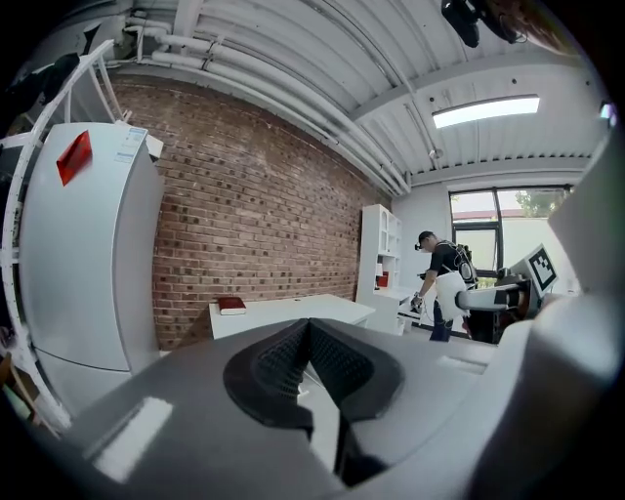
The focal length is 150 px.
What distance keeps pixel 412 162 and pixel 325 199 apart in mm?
2119

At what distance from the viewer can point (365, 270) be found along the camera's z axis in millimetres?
1898

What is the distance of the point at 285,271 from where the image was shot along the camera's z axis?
52.02 inches

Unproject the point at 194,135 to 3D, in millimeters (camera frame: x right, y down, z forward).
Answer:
(-858, -846, 771)

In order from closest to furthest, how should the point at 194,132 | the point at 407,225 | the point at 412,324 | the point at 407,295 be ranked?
the point at 194,132
the point at 407,295
the point at 412,324
the point at 407,225

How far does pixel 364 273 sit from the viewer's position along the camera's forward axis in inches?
75.02

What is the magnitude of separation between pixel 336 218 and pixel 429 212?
6.988ft

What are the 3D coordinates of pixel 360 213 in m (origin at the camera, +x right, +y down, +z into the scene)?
(0.769, -0.520, 2.114)

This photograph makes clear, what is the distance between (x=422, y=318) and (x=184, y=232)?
2339 millimetres

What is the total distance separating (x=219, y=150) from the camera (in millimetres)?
908

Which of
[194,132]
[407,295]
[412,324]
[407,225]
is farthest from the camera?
[407,225]

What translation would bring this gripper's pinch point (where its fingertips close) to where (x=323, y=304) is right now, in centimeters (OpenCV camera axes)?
(12.1, 46.2, 118.4)

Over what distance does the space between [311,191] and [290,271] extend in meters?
0.850

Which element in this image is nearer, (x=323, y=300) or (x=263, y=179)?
(x=263, y=179)

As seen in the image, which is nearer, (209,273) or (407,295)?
(209,273)

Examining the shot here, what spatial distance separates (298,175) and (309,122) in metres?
0.590

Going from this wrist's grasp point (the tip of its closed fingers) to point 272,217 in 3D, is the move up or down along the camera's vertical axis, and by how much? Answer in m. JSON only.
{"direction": "up", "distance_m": 0.317}

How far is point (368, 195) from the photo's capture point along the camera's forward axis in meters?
2.284

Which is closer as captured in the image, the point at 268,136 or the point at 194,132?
the point at 194,132

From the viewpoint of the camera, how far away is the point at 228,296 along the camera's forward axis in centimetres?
99.8

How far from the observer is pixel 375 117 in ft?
4.196

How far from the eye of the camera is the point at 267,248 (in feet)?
3.943

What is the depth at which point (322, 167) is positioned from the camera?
1603mm

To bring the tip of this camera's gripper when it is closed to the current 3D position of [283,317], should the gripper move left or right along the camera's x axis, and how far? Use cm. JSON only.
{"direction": "left", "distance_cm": 17.8}

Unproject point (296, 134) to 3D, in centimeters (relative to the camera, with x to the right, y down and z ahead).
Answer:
(-14.2, -123.0, 135.9)

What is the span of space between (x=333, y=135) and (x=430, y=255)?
8.483ft

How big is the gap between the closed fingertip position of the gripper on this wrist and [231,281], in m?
1.103
